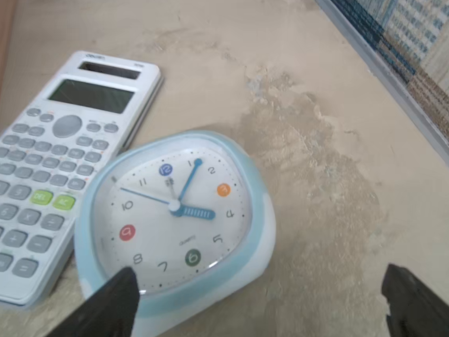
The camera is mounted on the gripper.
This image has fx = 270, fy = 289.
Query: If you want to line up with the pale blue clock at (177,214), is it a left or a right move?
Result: left
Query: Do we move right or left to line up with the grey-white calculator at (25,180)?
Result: left
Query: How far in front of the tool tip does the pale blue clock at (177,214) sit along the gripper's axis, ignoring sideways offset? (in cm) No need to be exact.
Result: 5 centimeters
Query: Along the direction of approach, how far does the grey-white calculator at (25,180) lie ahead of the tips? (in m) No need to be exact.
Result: 0.07 meters
